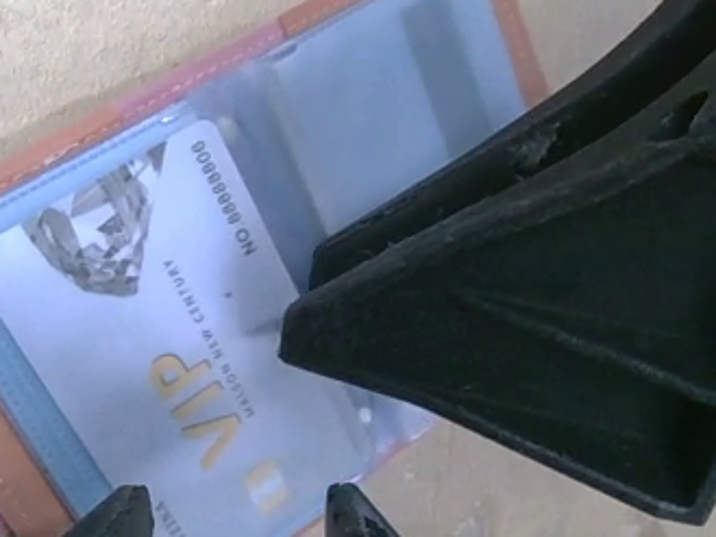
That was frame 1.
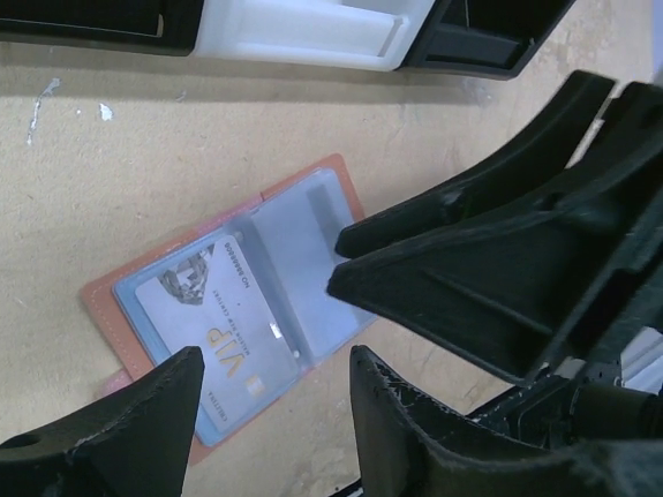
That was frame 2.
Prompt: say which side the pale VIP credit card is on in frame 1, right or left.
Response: left

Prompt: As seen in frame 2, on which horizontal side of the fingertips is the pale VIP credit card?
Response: left

